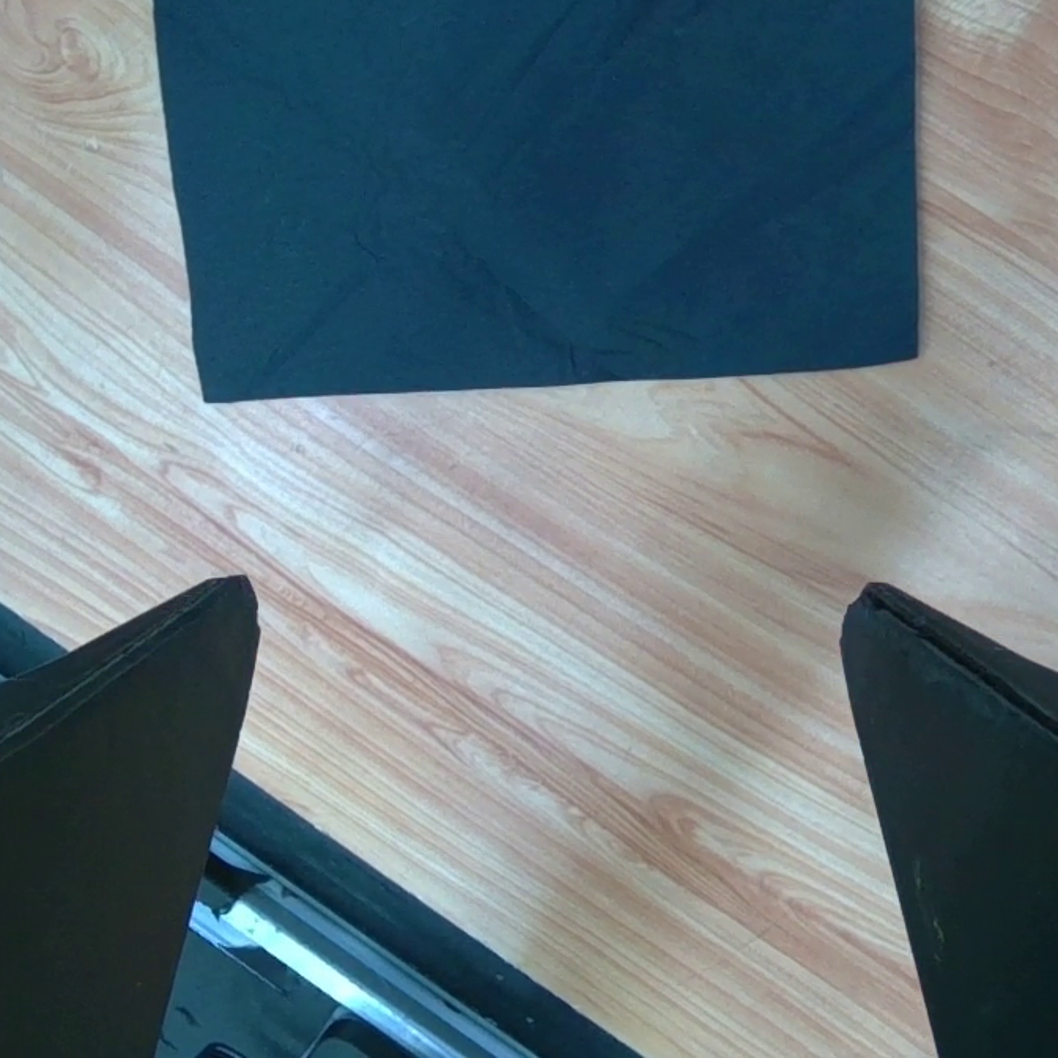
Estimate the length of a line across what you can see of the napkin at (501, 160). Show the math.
Actual size ≈ 20.0 cm
Edges: (171, 164), (917, 157)
Size in the image = √((917 - 171)² + (164 - 157)²) = 746 px
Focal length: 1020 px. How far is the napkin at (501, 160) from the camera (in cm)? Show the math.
Depth = focal length × actual size / size in the image = 1020 × 20.0 / 746 = 27.3 cm
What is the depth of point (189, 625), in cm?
12.6
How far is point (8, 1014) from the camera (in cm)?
8.4
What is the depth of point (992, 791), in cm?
9.9
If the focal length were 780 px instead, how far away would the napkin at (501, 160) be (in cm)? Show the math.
Depth = focal length × actual size / size in the image = 780 × 20.0 / 746 = 20.9 cm
